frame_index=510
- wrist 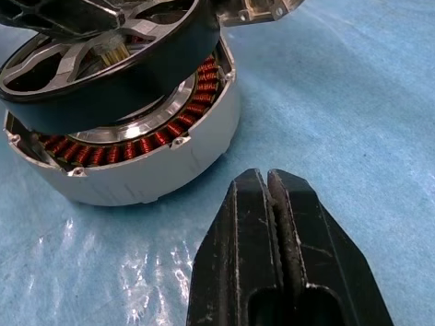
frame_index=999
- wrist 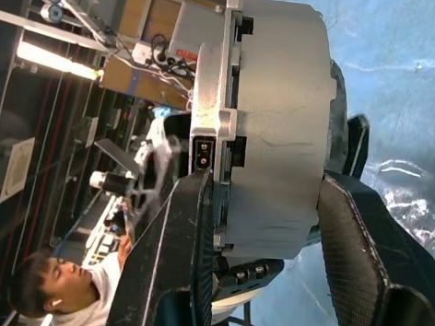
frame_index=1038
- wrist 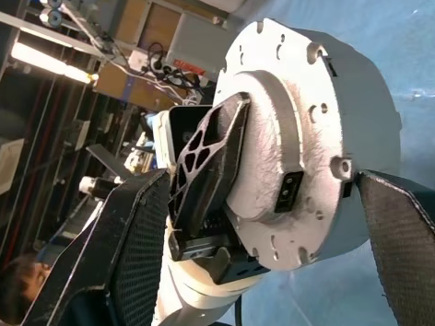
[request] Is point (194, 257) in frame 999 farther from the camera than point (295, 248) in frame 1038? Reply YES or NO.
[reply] NO.
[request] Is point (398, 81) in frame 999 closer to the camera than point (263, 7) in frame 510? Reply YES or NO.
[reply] NO.
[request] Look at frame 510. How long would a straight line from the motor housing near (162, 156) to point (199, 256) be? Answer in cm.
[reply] 6 centimetres.
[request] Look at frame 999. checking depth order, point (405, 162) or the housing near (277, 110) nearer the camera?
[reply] The housing near (277, 110).
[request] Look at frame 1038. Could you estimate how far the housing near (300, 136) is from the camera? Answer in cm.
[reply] 11 centimetres.
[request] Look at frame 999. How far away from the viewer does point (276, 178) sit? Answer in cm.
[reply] 10 centimetres.
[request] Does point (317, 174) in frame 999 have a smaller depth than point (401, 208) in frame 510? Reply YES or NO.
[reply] YES.
